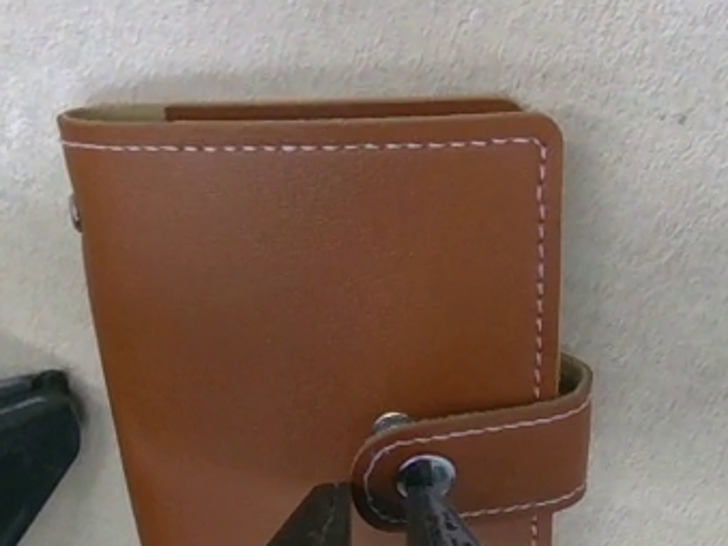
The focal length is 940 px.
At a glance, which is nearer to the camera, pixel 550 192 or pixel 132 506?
pixel 550 192

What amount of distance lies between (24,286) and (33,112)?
0.033 m

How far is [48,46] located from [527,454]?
102 mm

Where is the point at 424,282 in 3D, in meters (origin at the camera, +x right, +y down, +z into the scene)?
(0.009, 0.002, 0.146)

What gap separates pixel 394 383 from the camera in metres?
0.152

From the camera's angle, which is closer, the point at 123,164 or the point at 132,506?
the point at 123,164

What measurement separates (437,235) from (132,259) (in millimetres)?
49

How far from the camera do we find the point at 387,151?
0.140 m

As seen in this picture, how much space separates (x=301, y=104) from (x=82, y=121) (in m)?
0.034

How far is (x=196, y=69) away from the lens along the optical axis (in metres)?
0.153

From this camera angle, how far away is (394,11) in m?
0.145

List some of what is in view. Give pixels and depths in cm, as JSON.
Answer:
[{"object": "card holder", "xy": [321, 295], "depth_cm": 14.8}]

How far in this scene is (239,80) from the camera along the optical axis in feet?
0.500

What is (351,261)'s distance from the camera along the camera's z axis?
146 millimetres

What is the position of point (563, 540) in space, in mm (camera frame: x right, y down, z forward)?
(39, 52, 176)

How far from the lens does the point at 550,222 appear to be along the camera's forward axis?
0.467 ft

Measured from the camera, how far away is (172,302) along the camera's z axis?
0.499 feet
